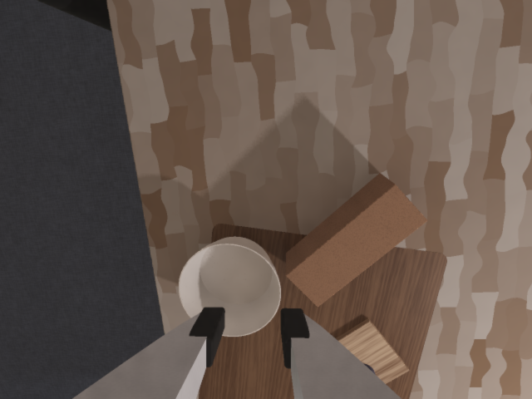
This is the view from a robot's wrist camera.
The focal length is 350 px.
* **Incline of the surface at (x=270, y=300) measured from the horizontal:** 76 degrees
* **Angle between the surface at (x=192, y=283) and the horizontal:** 76 degrees
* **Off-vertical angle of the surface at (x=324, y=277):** 90 degrees
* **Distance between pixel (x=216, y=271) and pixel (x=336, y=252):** 0.197 metres
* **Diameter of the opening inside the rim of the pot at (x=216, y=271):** 0.139 metres
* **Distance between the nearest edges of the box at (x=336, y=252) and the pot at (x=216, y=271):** 0.012 metres
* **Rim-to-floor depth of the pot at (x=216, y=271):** 0.060 metres
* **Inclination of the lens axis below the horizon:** 75 degrees
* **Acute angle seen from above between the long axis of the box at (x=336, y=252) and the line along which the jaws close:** 45 degrees
